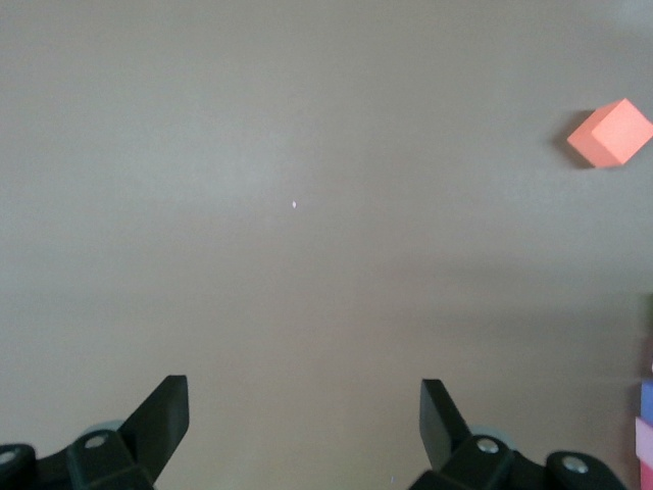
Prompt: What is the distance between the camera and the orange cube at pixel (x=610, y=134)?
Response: about 518mm

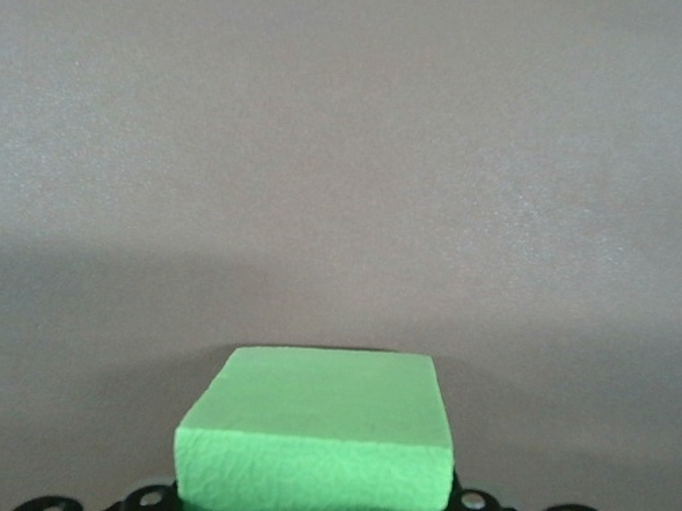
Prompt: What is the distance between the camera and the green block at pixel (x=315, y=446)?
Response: about 107mm

